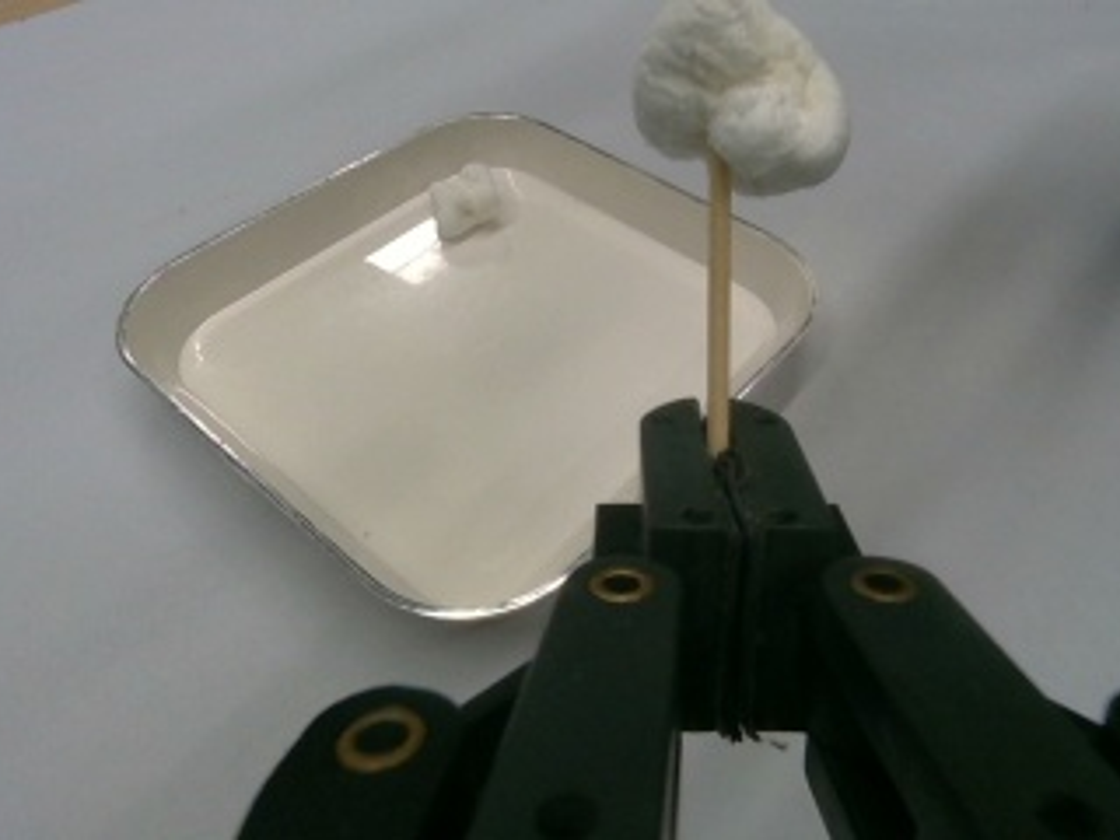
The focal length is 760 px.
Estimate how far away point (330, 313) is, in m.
0.226
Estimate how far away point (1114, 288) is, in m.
0.248
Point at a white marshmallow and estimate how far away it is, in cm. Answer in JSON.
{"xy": [463, 197], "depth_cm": 24.1}
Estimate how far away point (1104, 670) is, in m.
0.167
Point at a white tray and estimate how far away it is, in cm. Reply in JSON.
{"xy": [421, 379], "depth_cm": 21.1}
